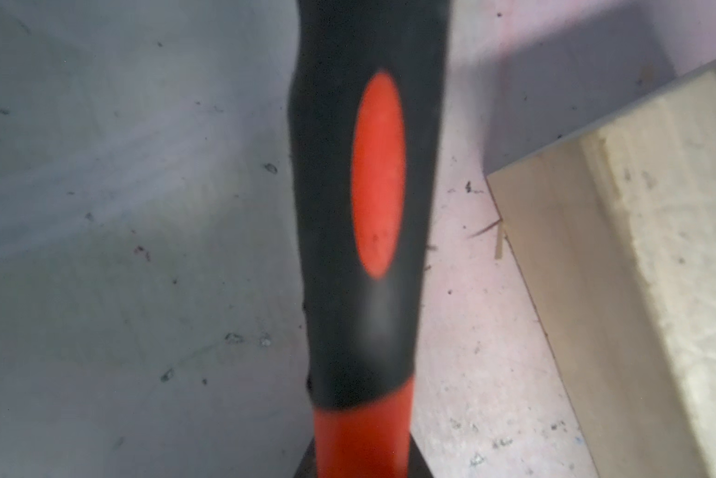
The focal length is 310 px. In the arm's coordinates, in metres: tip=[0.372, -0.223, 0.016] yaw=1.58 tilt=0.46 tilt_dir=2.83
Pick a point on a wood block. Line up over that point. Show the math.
Wood block: at (659, 215)
Going straight down, the gripper lands at: (360, 430)
Gap right in the picture ≈ 0.060 m
Gap up in the picture ≈ 0.059 m
Picture right, in the arm's axes = (cos(yaw), sin(yaw)) = (cos(1.58), sin(1.58)) = (-0.009, 1.000)
Picture up, in the arm's axes = (-sin(yaw), cos(yaw)) = (-1.000, -0.009)
Move = gap right × picture right + gap up × picture up = 0.060 × (-0.009, 1.000) + 0.059 × (-1.000, -0.009) = (-0.060, 0.059) m
Target = tip + move = (0.372, -0.223) + (-0.060, 0.059) = (0.312, -0.164) m
Length of the move = √((-0.060)² + 0.059²) = 0.084 m
Lined up already (within 0.02 m)? 0.084 ≥ 0.02, so no
